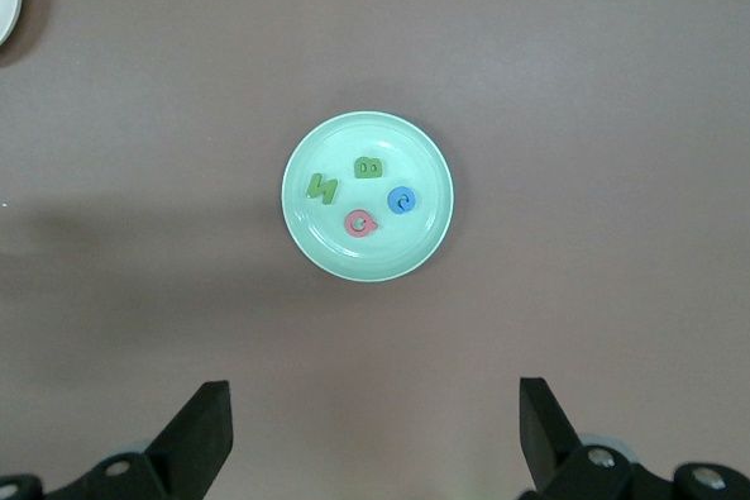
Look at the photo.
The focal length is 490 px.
(1) Is the pale green plate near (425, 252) left or right of the robot hand?
Solution: right
(2) Along the line the hand is pointing, how far ahead of the fingertips does the pale green plate lie in mm?
Solution: 409
